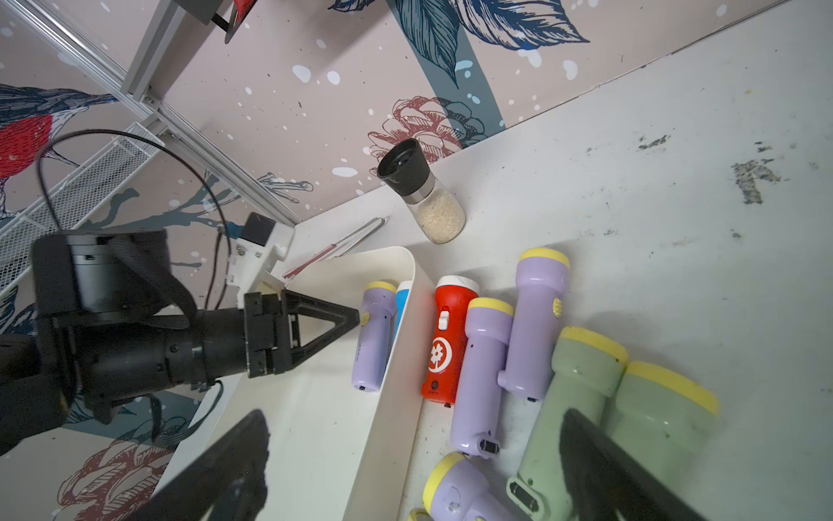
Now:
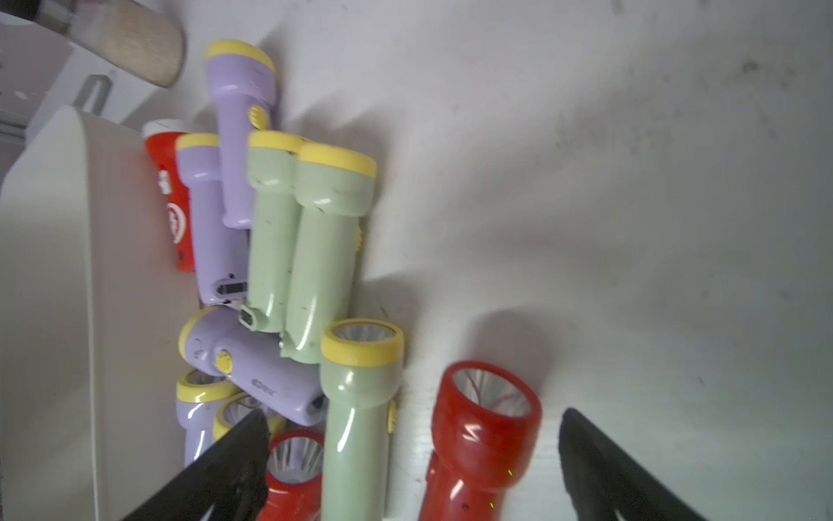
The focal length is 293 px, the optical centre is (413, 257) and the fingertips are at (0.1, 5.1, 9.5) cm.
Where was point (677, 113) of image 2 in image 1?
out of view
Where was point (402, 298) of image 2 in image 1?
out of view
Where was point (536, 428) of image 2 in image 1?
out of view
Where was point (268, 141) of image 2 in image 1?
[594, 341]
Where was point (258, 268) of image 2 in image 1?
[542, 448]
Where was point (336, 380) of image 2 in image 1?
out of view
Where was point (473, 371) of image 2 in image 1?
out of view
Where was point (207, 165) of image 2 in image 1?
[495, 326]
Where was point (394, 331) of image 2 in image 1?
out of view
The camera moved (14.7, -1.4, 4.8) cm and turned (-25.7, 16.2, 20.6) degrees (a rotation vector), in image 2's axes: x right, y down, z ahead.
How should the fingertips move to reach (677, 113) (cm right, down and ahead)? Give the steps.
In image 1: out of view, so can't triangulate
Depth ~ 12.3 cm
Right of the camera ~ 11.1 cm
Down from the camera ~ -5.7 cm
From the fingertips = (right, down, depth) - fingertips = (11.1, -5.7, 12.3) - (0.1, 5.1, 9.5) = (11.0, -10.8, 2.8) cm
If I closed now, would that point be between the fingertips? no
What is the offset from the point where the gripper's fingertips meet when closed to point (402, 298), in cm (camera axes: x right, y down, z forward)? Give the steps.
In image 1: out of view, so can't triangulate
Depth ~ 18.1 cm
Right of the camera ~ -0.7 cm
Down from the camera ~ 2.3 cm
From the fingertips = (right, down, depth) - fingertips = (-0.7, 2.3, 18.1) - (0.1, 5.1, 9.5) = (-0.8, -2.8, 8.6) cm
If I closed now, would that point be between the fingertips? no
